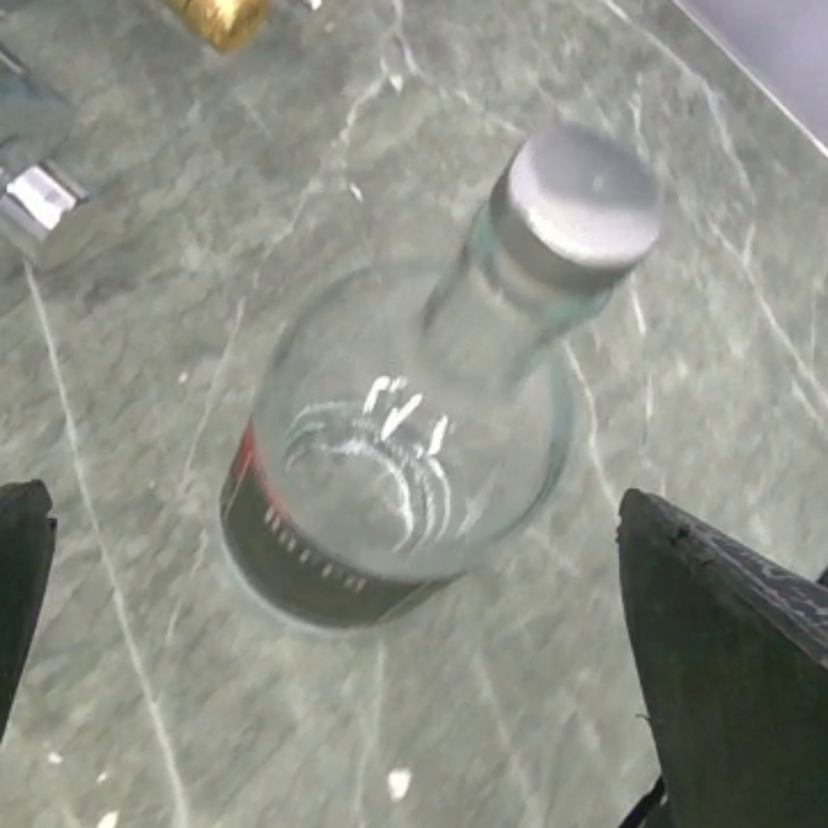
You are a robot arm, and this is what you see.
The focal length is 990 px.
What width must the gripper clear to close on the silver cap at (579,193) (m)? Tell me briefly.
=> To fit around the silver cap at (579,193), the fingers should spread 0.031 metres.
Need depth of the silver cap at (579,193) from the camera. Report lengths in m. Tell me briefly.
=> Relative to the camera, the silver cap at (579,193) sits at a depth of 0.190 metres.
